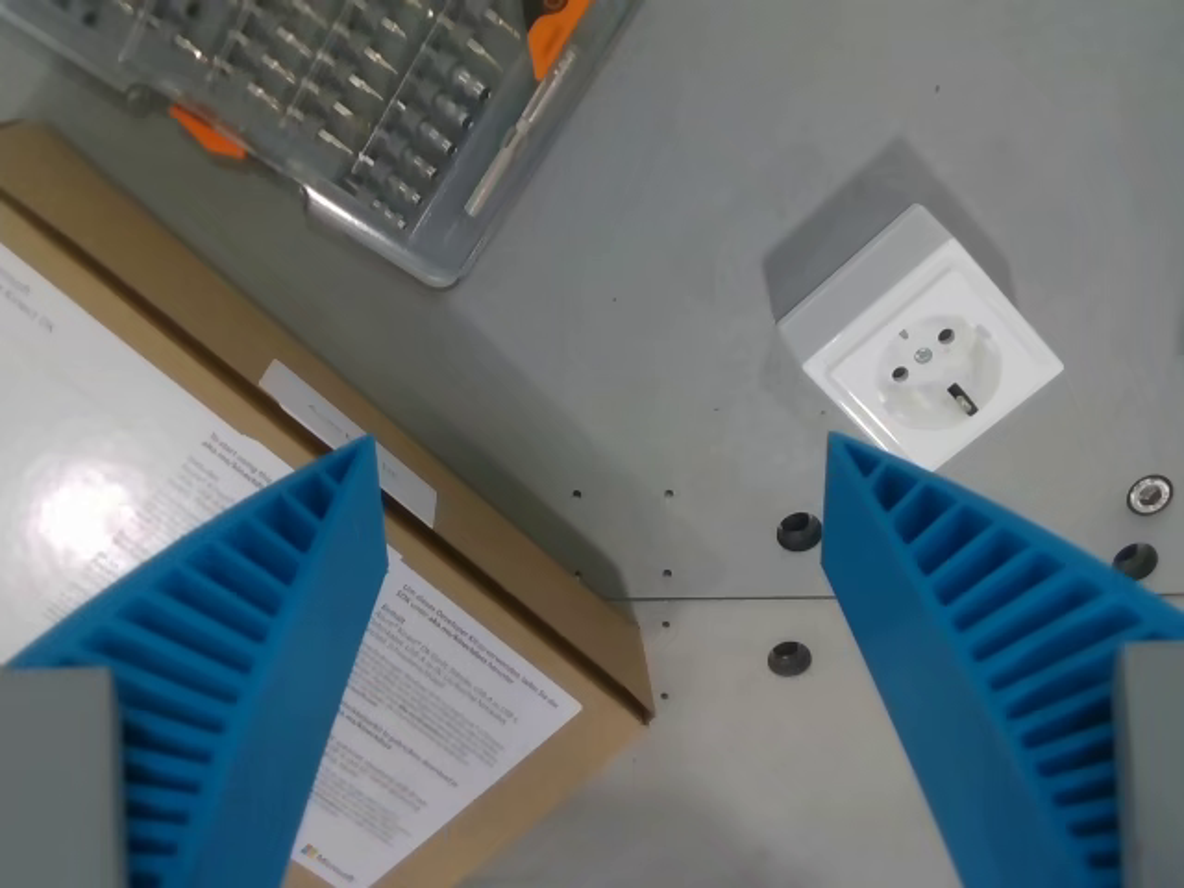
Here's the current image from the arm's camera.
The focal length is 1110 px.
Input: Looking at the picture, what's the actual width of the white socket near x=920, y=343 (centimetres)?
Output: approximately 6.1 cm
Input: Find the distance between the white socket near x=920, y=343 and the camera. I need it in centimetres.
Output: approximately 37.1 cm
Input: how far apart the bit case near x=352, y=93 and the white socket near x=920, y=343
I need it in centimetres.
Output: approximately 20.0 cm
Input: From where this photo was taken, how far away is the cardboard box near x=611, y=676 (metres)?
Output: approximately 0.407 m
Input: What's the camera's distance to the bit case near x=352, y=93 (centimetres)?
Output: approximately 35.6 cm
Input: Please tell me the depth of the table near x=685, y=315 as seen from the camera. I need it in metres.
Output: approximately 0.406 m
